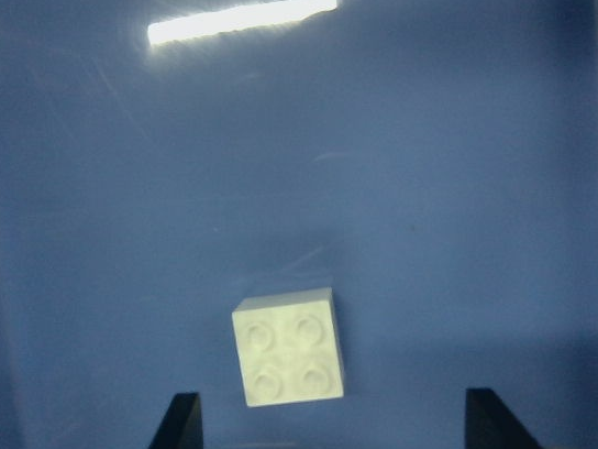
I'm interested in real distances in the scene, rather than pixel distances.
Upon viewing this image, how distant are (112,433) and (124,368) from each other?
26 millimetres

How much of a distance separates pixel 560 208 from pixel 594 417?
0.072 metres

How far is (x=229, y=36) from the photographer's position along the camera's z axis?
0.564 feet

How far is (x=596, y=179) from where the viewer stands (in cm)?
16.4

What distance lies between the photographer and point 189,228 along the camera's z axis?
0.593 feet

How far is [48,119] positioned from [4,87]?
20 mm

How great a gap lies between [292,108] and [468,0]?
6.5 centimetres

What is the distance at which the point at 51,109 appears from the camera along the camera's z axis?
7.13 inches

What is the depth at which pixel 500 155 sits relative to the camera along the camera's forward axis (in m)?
0.167

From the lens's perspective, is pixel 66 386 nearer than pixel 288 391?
No

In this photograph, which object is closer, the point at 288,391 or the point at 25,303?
the point at 288,391

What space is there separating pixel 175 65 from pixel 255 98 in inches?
1.19

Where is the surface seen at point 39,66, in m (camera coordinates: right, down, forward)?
(-0.092, -0.056, 0.180)

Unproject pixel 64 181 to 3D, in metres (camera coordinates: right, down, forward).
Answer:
(-0.085, -0.016, 0.184)

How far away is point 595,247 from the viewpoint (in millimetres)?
167

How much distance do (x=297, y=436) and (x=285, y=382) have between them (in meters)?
0.035

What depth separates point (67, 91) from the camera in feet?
0.590

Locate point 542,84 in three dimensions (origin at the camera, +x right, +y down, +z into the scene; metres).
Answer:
(0.077, -0.045, 0.163)

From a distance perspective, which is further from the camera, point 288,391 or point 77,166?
point 77,166

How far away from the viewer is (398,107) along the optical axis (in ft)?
0.552

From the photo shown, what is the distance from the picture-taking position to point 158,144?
179 millimetres
